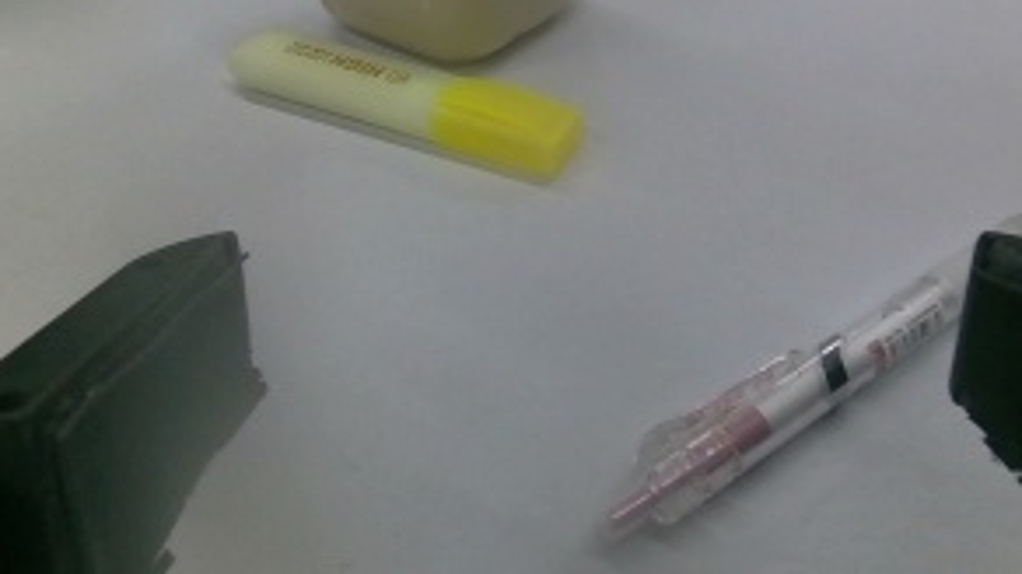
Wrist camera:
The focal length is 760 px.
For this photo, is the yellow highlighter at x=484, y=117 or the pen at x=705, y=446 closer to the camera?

The pen

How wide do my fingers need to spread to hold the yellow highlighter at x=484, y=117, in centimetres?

Approx. 2.1 cm

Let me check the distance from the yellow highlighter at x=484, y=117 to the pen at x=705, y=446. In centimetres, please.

Approx. 11.2 cm

